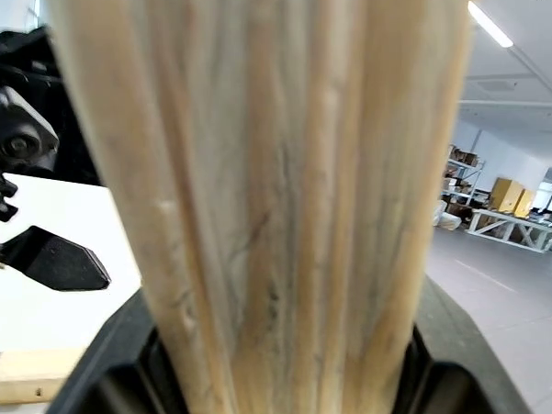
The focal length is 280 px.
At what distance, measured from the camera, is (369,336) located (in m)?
0.056

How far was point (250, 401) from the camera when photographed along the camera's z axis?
0.207 feet

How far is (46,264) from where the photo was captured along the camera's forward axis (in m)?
0.176

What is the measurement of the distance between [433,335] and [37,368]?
0.947ft

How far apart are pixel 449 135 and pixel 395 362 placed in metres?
0.045

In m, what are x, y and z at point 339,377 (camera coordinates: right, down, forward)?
(0.014, 0.038, 0.059)

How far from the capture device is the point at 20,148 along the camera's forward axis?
0.607 feet

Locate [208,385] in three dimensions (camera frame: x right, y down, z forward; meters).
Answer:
(-0.015, 0.039, 0.060)

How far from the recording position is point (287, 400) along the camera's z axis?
6.3 centimetres

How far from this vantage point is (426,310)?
0.061 meters

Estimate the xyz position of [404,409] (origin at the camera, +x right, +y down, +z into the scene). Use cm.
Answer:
(2.7, 4.3, 5.6)

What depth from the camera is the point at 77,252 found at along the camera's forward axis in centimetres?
18.0

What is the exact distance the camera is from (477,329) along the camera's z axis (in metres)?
0.060

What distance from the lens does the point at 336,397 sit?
0.061 meters
